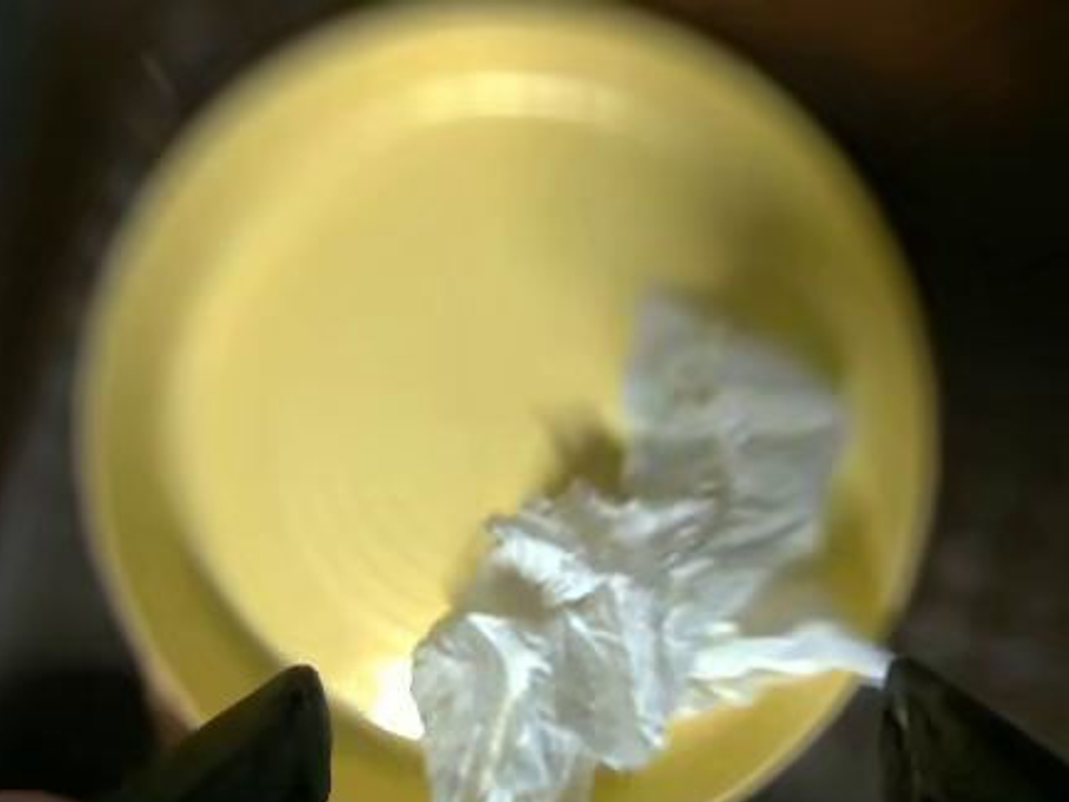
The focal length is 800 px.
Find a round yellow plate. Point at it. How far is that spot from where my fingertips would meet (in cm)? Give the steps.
Where the fingertips would meet: at (586, 734), depth ≈ 9.5 cm
Round yellow plate: at (482, 169), depth ≈ 18.3 cm
Forward = object depth - fingertip depth = 18.3 - 9.5 = 8.8 cm
Right of the fingertips ≈ -2.4 cm
Down from the fingertips ≈ -9.7 cm
Total distance = √(forward² + right² + down²) = √(8.8² + (-2.4)² + (-9.7)²) = 13.3 cm
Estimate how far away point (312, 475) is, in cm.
19.3
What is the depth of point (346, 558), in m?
0.193
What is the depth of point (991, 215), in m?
0.179
